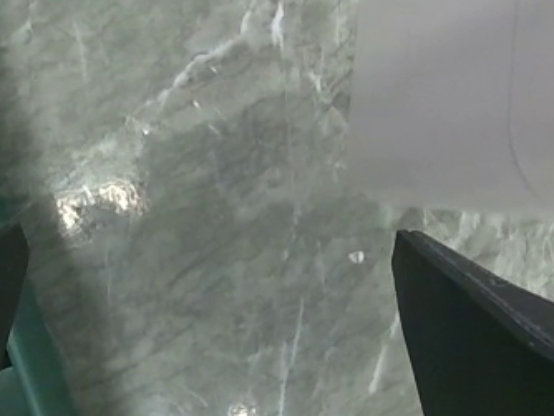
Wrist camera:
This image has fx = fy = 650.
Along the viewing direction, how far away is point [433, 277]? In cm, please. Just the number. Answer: 12.4
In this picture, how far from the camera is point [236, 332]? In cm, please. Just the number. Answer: 31.5
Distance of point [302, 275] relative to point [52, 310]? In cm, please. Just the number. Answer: 12.0
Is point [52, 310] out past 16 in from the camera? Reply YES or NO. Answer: NO
